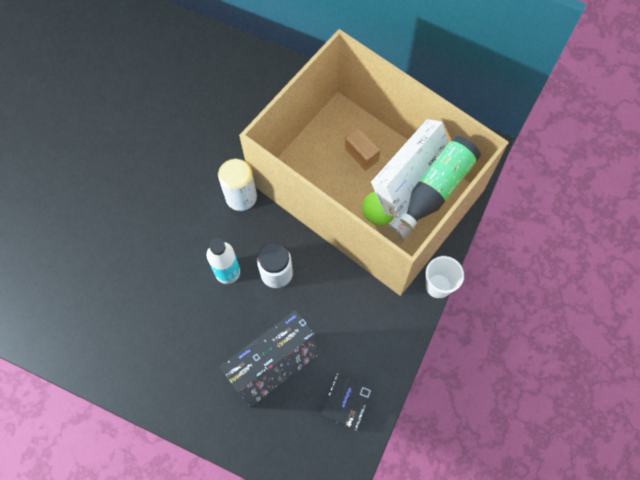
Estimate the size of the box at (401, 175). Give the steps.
True size ≈ 19.8 cm
Edge pixels: (382, 206), (436, 121)
Size in pixels = √((436 − 382)² + (206 − 121)²) = 101 px
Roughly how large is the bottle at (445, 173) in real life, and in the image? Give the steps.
True size ≈ 19.9 cm
Edge pixels: (405, 225), (470, 142)
Size in pixels = √((470 − 405)² + (225 − 142)²) = 105 px
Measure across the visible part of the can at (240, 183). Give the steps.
True size ≈ 6.1 cm
Edge pixels: (223, 189), (253, 179)
Size in pixels = √((253 − 223)² + (189 − 179)²) = 32 px
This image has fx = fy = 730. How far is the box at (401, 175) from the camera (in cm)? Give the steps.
Distance from the camera = focal length × true size ÷ size in pixels = 730 × 19.8 ÷ 101 = 143.1 cm
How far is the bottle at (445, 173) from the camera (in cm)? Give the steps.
Distance from the camera = focal length × true size ÷ size in pixels = 730 × 19.9 ÷ 105 = 138.4 cm
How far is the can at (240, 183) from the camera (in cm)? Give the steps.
Distance from the camera = focal length × true size ÷ size in pixels = 730 × 6.1 ÷ 32 = 139.2 cm
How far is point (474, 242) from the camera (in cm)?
230.0
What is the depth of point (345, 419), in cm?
137.4
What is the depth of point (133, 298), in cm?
148.5
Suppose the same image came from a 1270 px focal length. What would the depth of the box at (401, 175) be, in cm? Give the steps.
Distance from the camera = focal length × true size ÷ size in pixels = 1270 × 19.8 ÷ 101 = 249.0 cm
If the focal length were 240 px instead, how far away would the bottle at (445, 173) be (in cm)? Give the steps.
Distance from the camera = focal length × true size ÷ size in pixels = 240 × 19.9 ÷ 105 = 45.5 cm
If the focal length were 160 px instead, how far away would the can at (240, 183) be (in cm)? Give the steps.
Distance from the camera = focal length × true size ÷ size in pixels = 160 × 6.1 ÷ 32 = 30.5 cm
